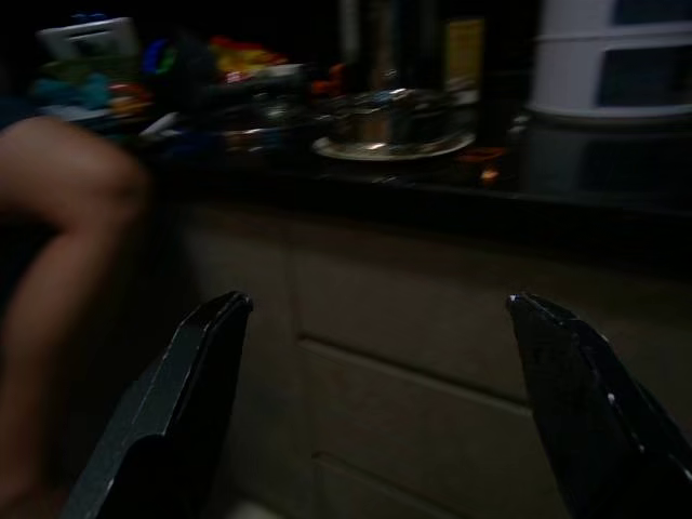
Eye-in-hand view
Tell me the distance from the camera to the point at (478, 370). [m] No need to be exact. 0.48 metres
Need depth of the point at (601, 54) from the camera. [m] No need to be exact. 0.57 metres
distance from camera to the point at (470, 138) in m? No need to be exact. 0.52 metres
Measure the straight-line distance from the point at (470, 138) to the point at (356, 267). [m] No need to be exact. 0.21 metres
Can you estimate how far the point at (68, 270) is from the point at (478, 370) in m? No need to be exact. 0.49 metres
